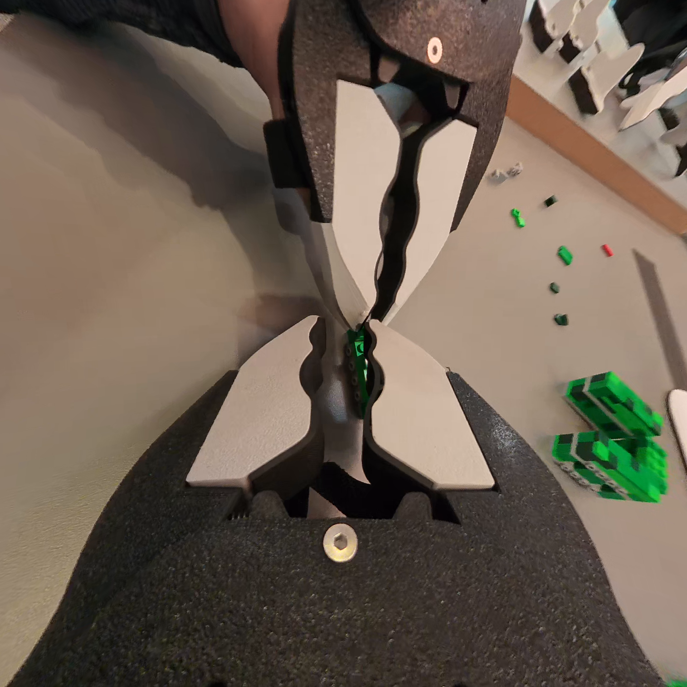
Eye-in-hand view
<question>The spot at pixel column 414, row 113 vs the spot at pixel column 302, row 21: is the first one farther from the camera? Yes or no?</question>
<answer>yes</answer>
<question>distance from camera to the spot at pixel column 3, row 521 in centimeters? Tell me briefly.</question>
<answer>Estimated at 9 cm.</answer>
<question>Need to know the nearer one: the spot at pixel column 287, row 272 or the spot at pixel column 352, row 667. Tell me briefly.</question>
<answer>Going with the spot at pixel column 352, row 667.</answer>
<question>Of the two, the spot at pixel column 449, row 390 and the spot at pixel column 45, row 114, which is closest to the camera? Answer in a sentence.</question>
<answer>The spot at pixel column 449, row 390 is in front.</answer>
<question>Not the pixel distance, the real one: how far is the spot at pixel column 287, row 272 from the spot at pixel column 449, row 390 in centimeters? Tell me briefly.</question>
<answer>About 11 cm.</answer>
